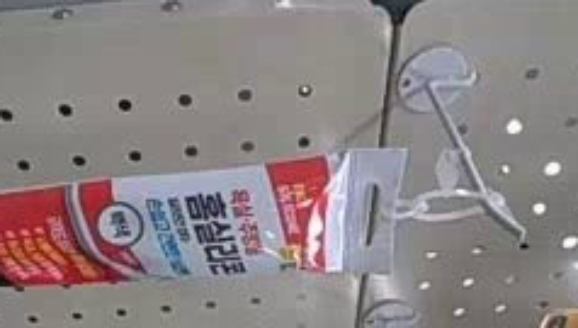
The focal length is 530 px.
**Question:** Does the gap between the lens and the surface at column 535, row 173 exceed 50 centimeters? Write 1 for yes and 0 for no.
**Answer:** 0

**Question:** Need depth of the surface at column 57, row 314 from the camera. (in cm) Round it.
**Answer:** 32 centimeters

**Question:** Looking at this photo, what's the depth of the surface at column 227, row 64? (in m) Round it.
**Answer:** 0.25 meters

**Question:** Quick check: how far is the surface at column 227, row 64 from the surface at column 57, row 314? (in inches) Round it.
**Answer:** 8 inches

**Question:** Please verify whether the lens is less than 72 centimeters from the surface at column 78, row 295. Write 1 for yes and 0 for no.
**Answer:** 1

